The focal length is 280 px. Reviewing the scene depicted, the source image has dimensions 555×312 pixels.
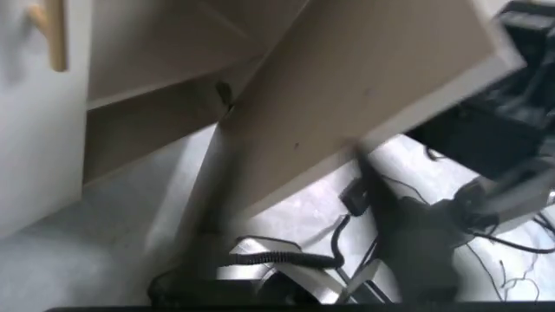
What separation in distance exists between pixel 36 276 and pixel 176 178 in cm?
33.9

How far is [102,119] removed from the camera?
0.59 m

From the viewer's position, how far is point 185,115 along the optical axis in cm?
71.1

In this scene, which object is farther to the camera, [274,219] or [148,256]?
[274,219]

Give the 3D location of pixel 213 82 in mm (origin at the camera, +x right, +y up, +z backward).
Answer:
(-159, 194, -720)

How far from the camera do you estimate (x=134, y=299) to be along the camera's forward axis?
23.89 inches

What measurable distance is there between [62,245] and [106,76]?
410 millimetres

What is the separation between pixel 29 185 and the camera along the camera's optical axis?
406 mm

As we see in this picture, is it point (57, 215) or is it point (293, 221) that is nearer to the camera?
point (57, 215)

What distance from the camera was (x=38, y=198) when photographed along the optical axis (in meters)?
0.46

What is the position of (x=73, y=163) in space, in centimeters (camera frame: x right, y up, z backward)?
(-31.9, -0.7, -44.1)

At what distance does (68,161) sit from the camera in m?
0.42

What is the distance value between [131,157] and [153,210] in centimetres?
16.2

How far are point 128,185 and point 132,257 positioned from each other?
170 mm

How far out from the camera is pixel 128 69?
380 millimetres

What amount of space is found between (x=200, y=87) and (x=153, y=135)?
0.19 meters

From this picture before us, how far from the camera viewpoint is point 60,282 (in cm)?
54.5

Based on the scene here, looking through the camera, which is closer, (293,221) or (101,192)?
(101,192)

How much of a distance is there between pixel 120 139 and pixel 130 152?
1.41 inches

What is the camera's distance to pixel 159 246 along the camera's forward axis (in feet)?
2.20

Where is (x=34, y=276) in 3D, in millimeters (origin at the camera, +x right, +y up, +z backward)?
(-455, -221, -527)
